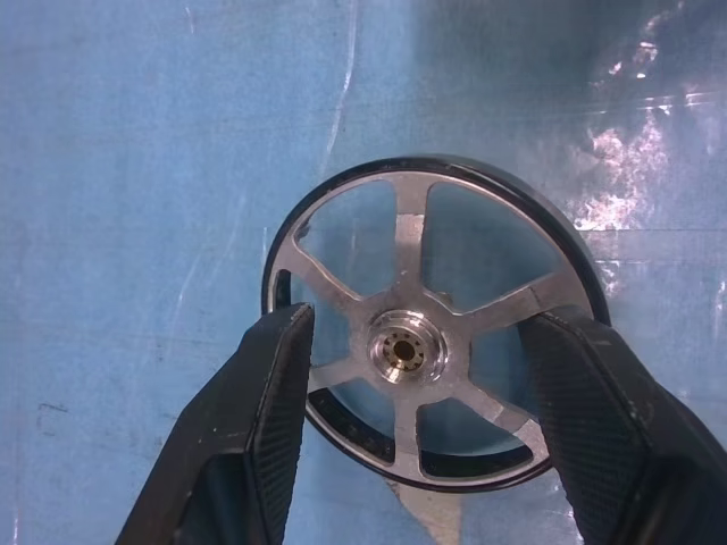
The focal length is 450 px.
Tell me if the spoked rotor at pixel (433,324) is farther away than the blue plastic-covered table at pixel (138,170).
nope
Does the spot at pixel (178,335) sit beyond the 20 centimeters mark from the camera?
nope
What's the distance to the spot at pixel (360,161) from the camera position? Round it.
Looks like 14 centimeters.
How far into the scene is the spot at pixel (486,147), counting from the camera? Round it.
Depth: 13 centimeters.
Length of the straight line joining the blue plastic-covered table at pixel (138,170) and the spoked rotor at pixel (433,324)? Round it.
14 centimeters or so.
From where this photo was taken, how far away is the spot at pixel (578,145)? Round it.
The camera is 12 centimeters from the spot at pixel (578,145).
